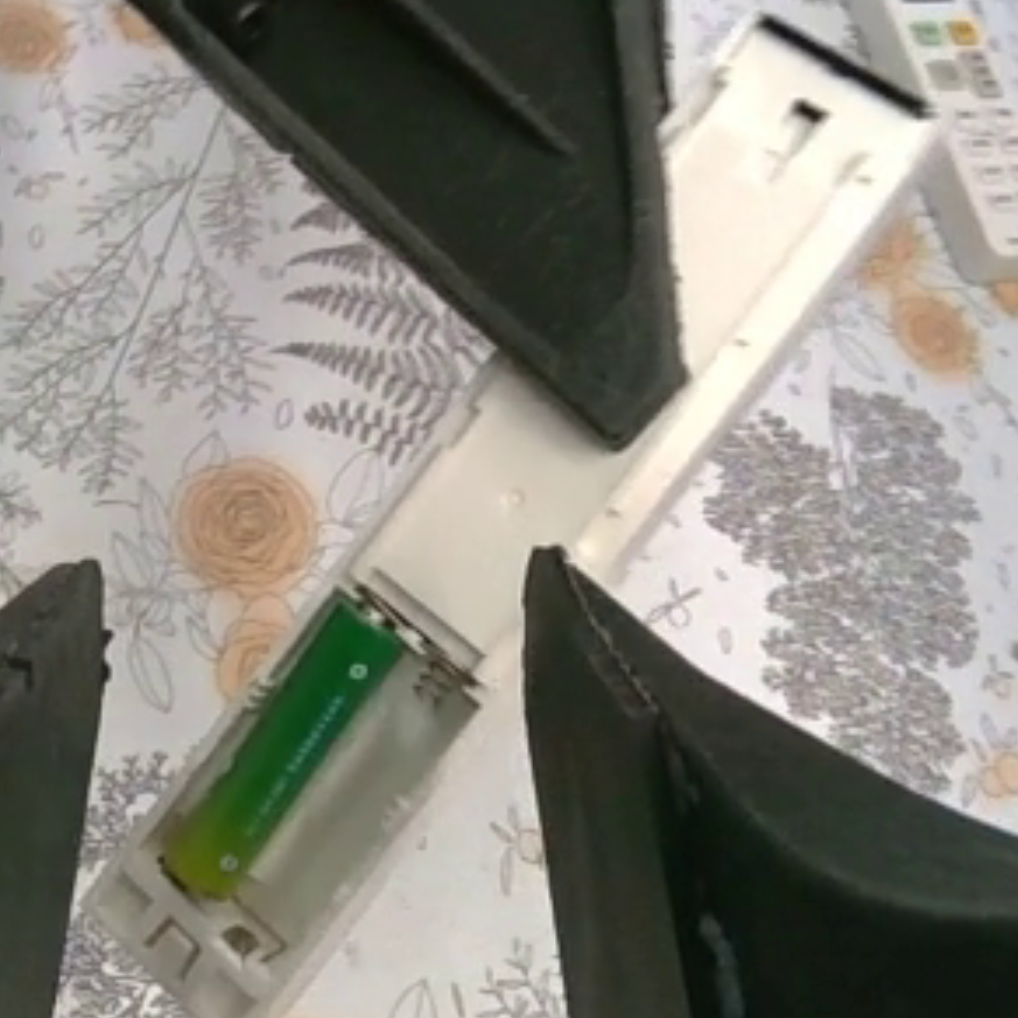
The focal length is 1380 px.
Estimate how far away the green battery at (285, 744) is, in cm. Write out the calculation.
Actual span ≈ 4.2 cm
Endpoints: (184, 888), (369, 625)
Span in the image = √((369 − 184)² + (888 − 625)²) = 322 px
Depth = focal length × actual span / span in the image = 1380 × 4.2 / 322 = 18.0 cm
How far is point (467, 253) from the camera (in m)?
0.17
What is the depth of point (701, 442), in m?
0.17
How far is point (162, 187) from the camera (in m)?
0.42
